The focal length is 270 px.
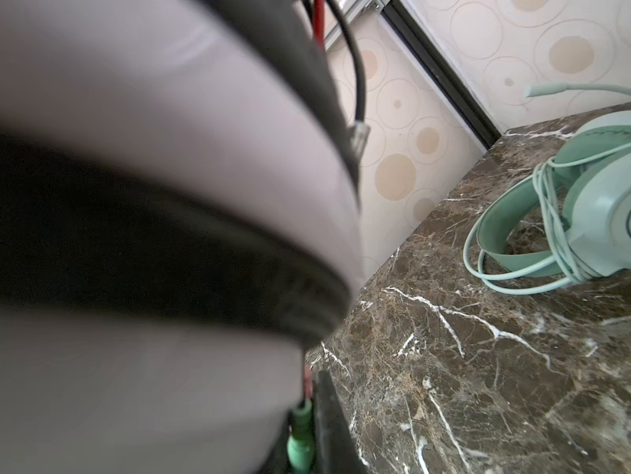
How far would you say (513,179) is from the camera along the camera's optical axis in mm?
487

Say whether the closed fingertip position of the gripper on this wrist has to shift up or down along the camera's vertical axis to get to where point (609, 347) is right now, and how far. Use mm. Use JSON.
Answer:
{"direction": "down", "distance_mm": 40}

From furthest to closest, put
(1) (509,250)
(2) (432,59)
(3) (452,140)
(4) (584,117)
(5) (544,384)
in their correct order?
1. (3) (452,140)
2. (2) (432,59)
3. (4) (584,117)
4. (1) (509,250)
5. (5) (544,384)

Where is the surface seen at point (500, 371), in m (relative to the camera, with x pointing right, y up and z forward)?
(0.198, -0.135, 0.296)

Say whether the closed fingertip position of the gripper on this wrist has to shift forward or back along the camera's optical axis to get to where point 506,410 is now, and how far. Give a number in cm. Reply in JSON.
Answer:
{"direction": "forward", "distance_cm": 17.3}

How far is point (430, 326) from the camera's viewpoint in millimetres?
406

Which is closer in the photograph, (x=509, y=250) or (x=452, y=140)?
(x=509, y=250)

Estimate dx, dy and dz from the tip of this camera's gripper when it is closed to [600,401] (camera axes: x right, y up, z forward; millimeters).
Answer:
(235, -75, 132)

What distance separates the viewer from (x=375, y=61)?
2.007 feet

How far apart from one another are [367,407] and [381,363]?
64 mm

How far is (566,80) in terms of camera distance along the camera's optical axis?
454mm

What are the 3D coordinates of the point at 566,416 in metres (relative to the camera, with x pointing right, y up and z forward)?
(0.210, -0.141, 0.235)

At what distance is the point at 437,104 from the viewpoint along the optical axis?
64.8cm

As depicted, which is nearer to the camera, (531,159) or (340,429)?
(340,429)

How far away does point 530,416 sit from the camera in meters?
0.25

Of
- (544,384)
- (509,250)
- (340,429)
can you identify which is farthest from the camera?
(509,250)

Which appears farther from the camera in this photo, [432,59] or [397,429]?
[432,59]

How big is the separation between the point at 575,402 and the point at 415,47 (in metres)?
0.63

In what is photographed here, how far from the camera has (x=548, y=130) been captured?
502 mm

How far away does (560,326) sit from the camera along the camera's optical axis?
11.12 inches

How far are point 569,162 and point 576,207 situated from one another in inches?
2.90

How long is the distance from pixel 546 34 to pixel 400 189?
1.122 feet

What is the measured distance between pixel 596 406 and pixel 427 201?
51.3cm

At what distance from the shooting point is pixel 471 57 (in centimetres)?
55.2

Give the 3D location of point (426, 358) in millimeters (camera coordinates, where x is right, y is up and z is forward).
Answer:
(152, -156, 376)

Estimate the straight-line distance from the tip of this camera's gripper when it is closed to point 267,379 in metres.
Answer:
0.03

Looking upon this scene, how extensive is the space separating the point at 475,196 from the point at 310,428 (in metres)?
0.57
